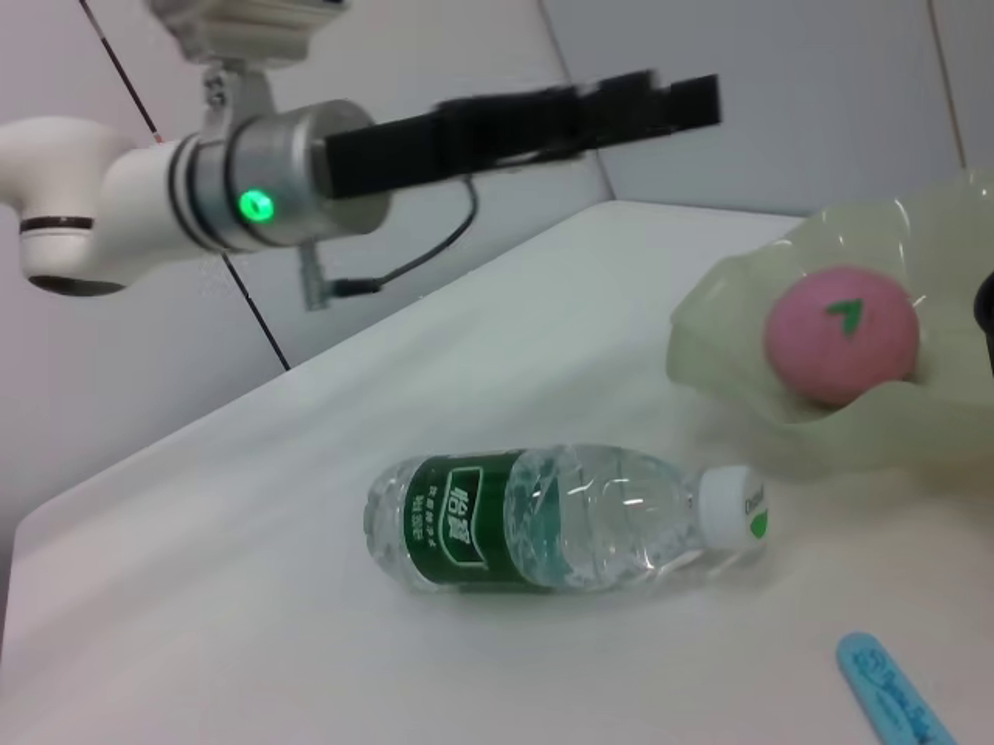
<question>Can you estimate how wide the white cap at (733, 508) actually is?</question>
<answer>2.7 cm.</answer>
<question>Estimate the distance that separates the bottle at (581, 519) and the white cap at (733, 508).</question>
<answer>6.2 cm.</answer>
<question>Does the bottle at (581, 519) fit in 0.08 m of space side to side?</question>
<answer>Yes.</answer>
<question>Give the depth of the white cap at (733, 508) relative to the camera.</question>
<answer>34.7 cm.</answer>
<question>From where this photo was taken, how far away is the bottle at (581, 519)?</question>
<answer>37.7 cm.</answer>
